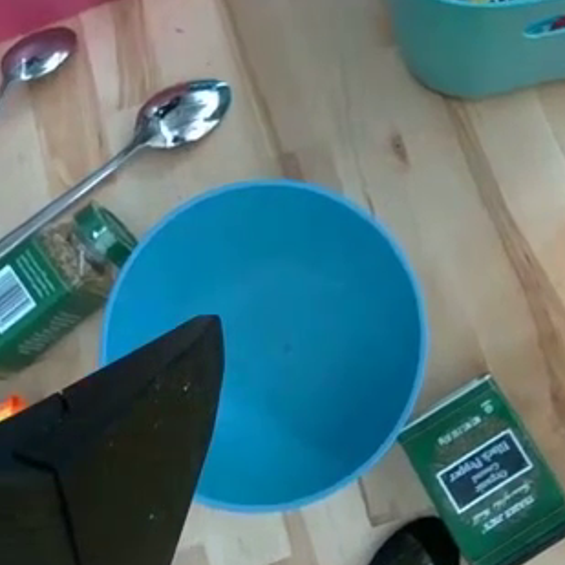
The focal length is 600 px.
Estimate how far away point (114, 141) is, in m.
0.378
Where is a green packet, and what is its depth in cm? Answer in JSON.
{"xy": [485, 476], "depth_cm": 29.0}
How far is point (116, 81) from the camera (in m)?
0.389
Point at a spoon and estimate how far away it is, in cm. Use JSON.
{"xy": [39, 53], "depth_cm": 38.4}
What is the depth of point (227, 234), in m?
0.312
